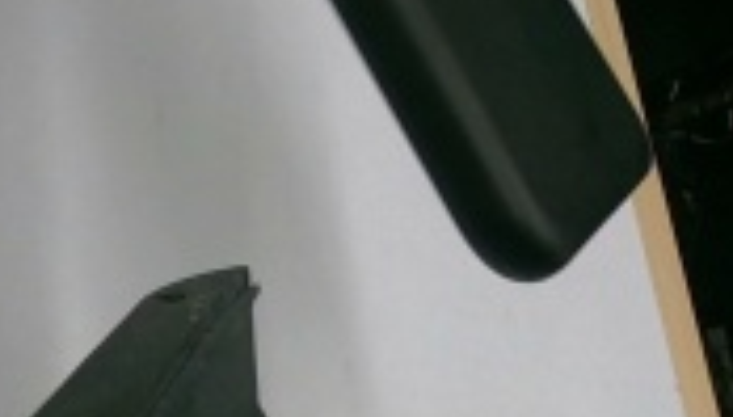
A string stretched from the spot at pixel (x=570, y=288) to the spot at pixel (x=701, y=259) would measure 160.4 centimeters.
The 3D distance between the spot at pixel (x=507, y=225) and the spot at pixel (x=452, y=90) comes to 1.9 centimeters.
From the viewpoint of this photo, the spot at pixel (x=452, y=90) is 12.1 centimeters away.
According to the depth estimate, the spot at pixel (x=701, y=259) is 187.9 centimeters from the camera.
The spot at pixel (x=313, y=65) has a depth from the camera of 32.4 centimeters.
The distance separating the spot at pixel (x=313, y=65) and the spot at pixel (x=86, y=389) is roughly 25.8 centimeters.
